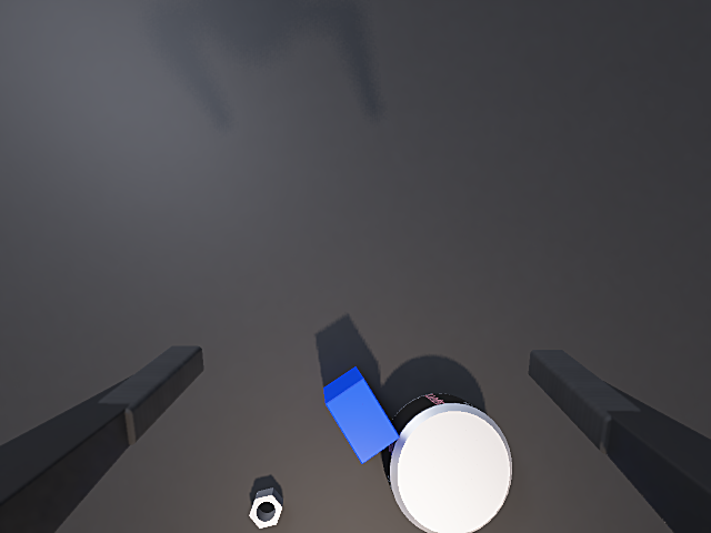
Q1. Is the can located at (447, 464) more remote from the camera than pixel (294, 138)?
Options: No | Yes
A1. No

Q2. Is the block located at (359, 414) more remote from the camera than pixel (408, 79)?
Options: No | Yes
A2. No

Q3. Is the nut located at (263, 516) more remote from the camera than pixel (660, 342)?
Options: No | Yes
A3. No

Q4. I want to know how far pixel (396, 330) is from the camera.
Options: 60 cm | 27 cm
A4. 27 cm

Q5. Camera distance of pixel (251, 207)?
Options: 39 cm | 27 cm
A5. 27 cm

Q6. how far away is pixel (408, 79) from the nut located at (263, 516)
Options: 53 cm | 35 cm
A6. 35 cm

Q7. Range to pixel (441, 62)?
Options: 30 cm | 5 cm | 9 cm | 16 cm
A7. 30 cm

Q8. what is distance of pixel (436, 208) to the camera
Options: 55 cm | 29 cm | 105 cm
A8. 29 cm

